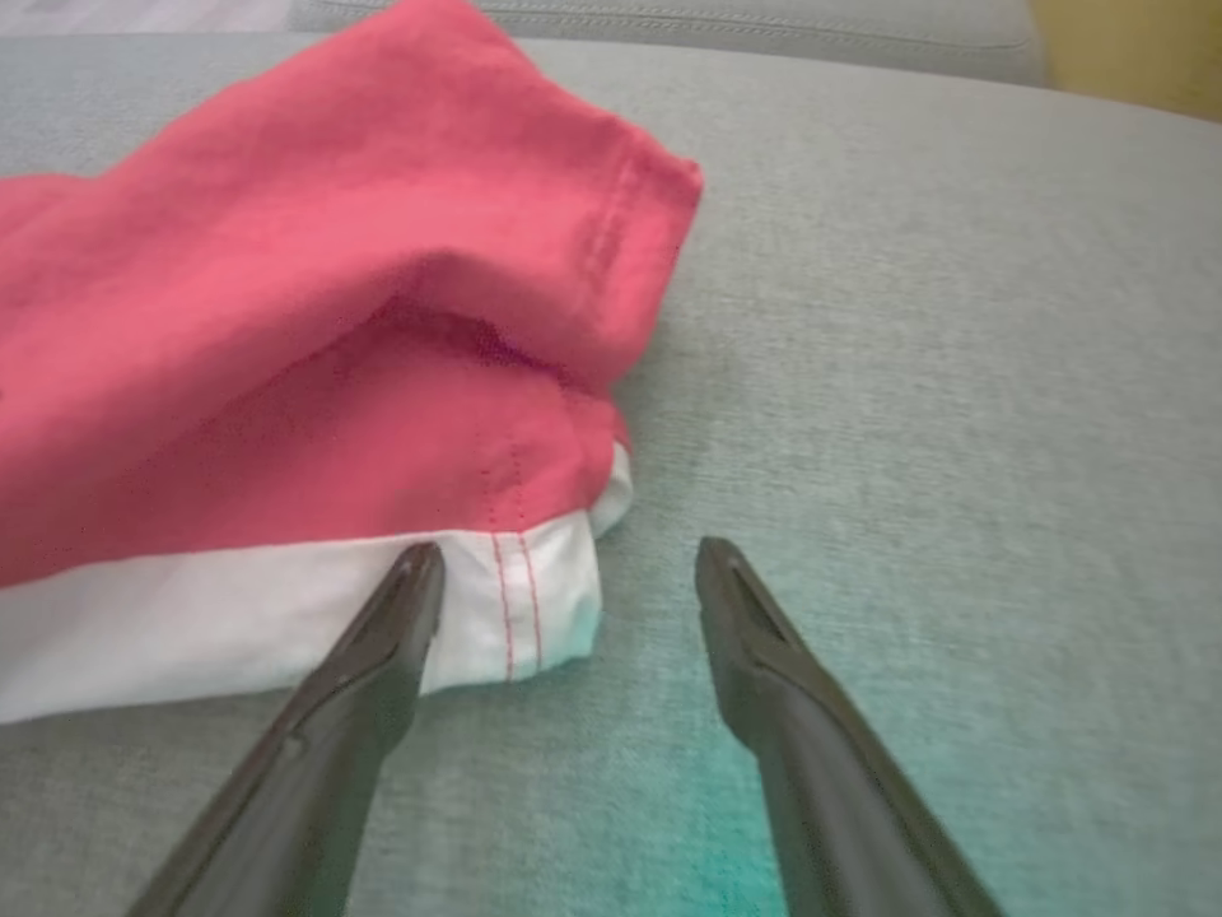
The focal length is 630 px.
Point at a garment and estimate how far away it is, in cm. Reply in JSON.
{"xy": [124, 383], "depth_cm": 8.3}
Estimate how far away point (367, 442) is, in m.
0.10
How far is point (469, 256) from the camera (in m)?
0.10
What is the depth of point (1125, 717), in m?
0.12
